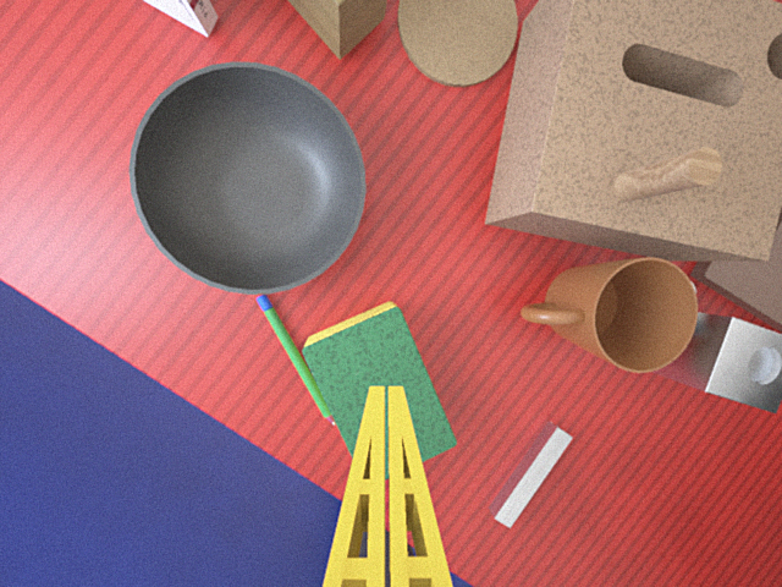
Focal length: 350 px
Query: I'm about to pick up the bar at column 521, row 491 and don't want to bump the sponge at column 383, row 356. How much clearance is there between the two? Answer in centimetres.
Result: Approximately 8 cm
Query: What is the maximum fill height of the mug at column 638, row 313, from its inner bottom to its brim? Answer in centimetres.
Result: Approximately 6 cm
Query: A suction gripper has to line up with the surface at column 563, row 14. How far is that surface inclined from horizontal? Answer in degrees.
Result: Approximately 90 degrees
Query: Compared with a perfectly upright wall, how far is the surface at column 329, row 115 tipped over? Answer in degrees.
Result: Approximately 19 degrees
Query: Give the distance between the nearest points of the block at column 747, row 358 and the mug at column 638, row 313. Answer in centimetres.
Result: Approximately 4 cm
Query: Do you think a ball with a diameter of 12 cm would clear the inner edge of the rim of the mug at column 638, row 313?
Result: Nope
